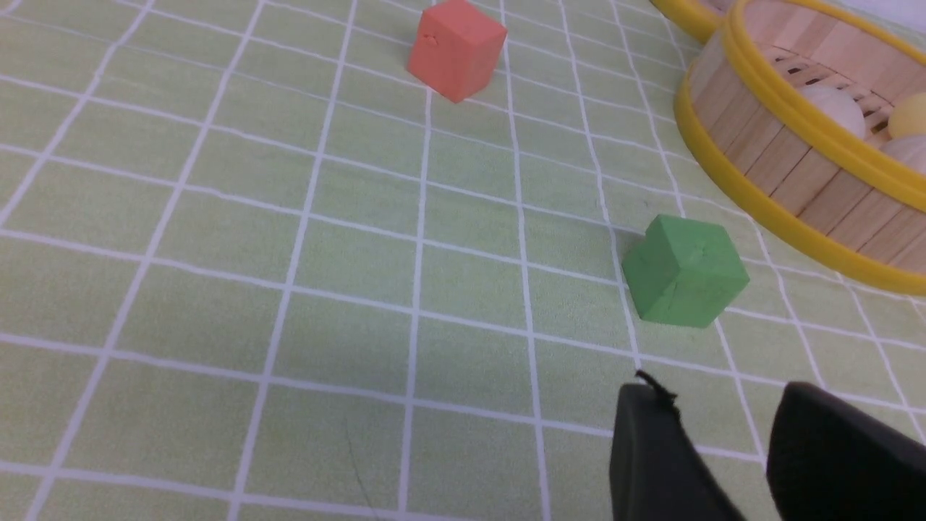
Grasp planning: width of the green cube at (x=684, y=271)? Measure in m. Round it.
approximately 0.06 meters
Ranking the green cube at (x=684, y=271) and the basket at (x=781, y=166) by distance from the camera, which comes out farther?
the basket
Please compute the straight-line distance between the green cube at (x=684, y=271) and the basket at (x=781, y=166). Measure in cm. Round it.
approximately 13 centimeters
